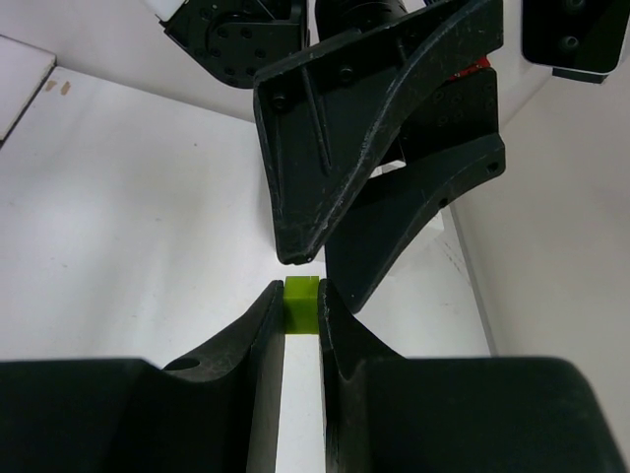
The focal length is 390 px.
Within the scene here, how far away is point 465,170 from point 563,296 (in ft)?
1.448

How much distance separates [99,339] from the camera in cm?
39.7

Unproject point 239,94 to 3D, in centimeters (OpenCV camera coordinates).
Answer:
(-12.8, -23.9, 63.9)

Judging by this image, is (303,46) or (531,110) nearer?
(303,46)

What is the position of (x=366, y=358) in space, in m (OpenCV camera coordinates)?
(0.010, 0.023, 0.077)

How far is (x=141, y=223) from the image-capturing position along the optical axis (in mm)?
488

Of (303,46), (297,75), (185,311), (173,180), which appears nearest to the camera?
(297,75)

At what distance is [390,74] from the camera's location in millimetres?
157

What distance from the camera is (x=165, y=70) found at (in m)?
0.606

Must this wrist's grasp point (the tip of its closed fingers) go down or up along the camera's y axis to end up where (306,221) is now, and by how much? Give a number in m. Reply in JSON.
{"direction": "up", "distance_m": 0.026}

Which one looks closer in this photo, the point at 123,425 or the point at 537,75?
the point at 123,425

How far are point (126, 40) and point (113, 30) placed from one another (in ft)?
0.065

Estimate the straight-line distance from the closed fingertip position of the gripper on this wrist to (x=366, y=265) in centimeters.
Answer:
4.6

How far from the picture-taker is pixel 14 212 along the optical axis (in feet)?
1.430

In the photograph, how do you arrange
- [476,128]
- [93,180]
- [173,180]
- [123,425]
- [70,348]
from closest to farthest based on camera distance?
[123,425] → [476,128] → [70,348] → [93,180] → [173,180]

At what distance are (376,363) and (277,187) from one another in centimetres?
12.0

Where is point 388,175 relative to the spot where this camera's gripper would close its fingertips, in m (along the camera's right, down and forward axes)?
(0.043, -0.053, 0.056)

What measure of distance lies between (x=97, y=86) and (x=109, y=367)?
0.684 metres

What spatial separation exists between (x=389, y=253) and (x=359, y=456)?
0.147 meters

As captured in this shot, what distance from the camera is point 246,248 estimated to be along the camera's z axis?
20.66 inches

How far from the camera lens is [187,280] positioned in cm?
46.9

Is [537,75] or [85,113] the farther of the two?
[537,75]

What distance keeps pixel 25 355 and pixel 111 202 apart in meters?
0.200

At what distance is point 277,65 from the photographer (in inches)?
6.52

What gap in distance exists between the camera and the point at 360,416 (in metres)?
0.037

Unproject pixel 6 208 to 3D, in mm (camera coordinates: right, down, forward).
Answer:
(-352, -35, 435)

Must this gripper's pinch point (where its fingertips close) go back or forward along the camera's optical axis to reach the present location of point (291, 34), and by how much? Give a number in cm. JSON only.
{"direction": "forward", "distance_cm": 7.0}
